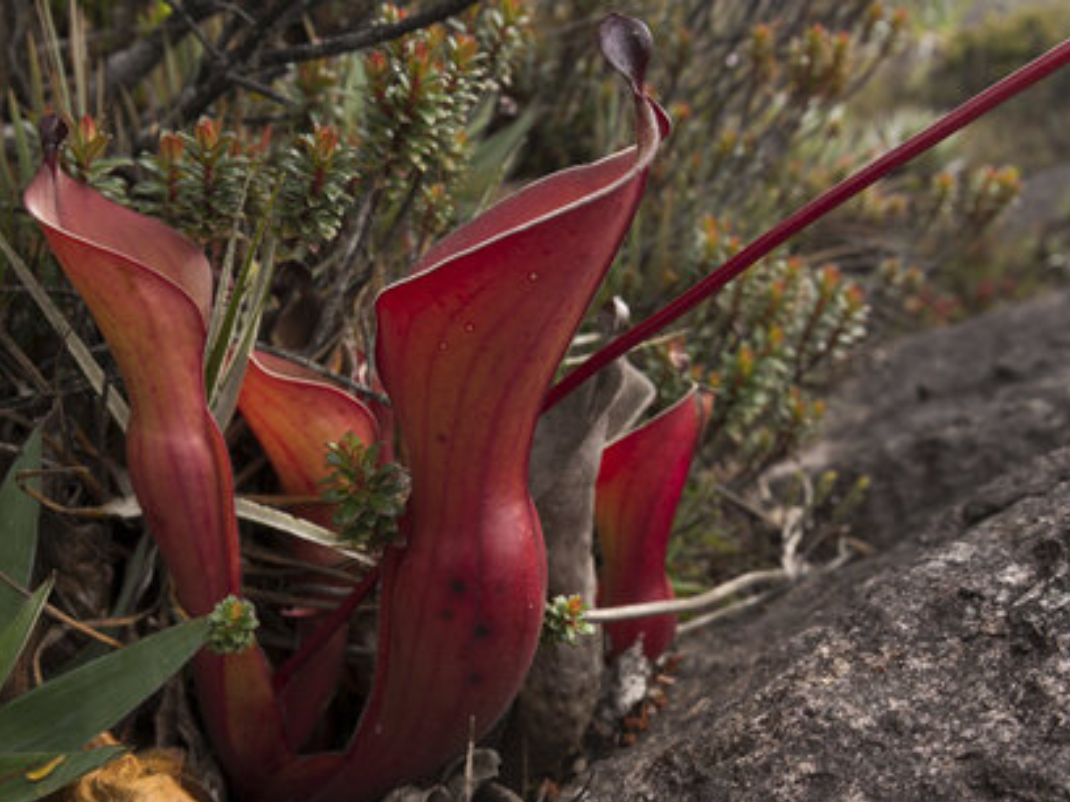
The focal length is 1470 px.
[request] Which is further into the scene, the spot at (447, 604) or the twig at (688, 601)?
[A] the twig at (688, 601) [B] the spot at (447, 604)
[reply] A
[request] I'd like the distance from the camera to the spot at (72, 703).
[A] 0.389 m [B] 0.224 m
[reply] A
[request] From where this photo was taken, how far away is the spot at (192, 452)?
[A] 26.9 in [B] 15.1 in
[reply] B
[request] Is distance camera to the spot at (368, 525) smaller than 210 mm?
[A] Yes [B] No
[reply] B
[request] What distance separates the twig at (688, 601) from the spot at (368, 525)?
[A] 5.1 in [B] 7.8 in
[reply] A
